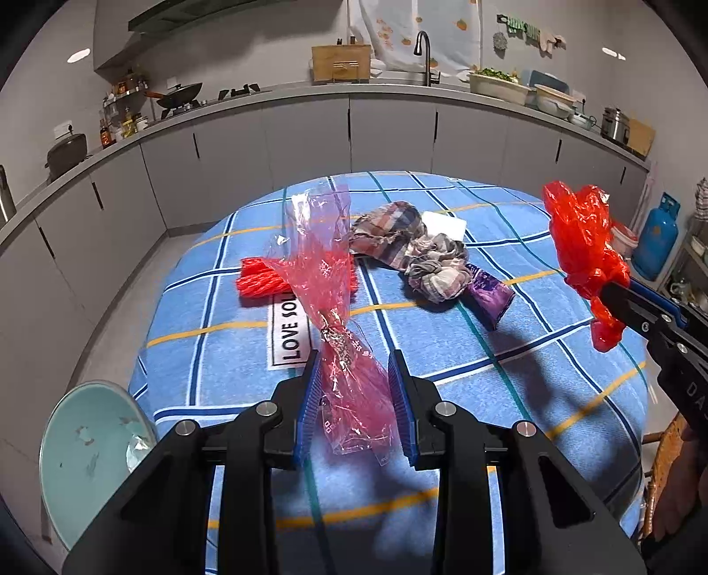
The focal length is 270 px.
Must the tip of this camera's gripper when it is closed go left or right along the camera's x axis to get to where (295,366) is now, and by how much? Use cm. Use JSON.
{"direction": "left", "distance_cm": 4.4}

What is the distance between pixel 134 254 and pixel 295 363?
5.200 feet

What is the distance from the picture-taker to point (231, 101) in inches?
39.09

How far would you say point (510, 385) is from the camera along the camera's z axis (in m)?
0.179

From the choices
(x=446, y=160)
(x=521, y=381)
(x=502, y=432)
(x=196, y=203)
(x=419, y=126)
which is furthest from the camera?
(x=196, y=203)

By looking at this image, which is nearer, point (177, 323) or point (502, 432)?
point (502, 432)

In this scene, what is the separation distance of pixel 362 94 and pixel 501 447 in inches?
54.00

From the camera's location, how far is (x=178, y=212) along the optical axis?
1.416 m

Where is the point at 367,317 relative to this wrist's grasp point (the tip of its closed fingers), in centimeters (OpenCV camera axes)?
(1.1, -1.2, 10.3)

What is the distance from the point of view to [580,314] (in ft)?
0.719

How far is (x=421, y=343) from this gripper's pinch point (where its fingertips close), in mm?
99

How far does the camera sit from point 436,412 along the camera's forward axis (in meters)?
0.075

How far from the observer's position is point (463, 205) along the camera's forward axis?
15.05 inches

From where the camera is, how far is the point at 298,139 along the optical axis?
3.895 ft

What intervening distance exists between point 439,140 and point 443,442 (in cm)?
144.7

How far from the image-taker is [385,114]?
3.637ft

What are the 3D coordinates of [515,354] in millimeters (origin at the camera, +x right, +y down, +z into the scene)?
(136, 54, 199)

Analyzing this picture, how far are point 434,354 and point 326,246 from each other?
132 mm

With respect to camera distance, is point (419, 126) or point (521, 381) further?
point (419, 126)

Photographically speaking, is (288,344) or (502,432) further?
(288,344)

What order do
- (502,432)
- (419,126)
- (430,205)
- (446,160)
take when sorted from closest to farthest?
(502,432) < (430,205) < (419,126) < (446,160)

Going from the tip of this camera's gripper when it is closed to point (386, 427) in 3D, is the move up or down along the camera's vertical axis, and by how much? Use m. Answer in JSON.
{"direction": "down", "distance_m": 0.030}

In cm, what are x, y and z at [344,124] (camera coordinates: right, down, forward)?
(-5.1, -80.1, 114.5)

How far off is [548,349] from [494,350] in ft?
0.190

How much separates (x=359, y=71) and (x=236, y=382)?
178.6cm

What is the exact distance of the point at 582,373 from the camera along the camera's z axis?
6.71 inches

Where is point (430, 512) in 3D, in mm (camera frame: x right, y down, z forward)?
(43, 125, 112)
